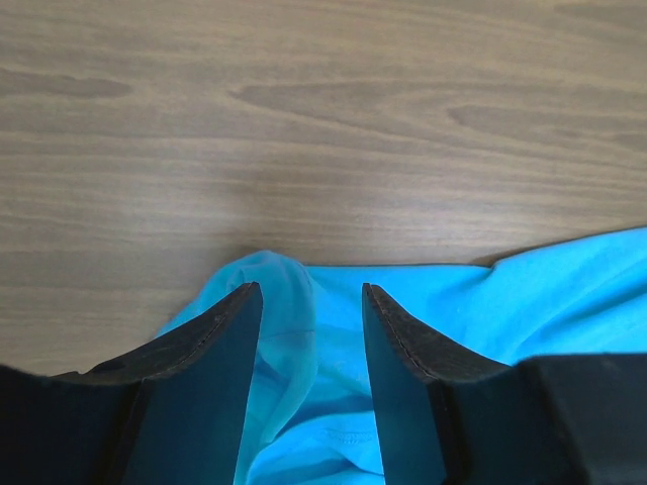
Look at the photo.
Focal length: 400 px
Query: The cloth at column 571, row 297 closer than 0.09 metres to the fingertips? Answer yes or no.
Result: No.
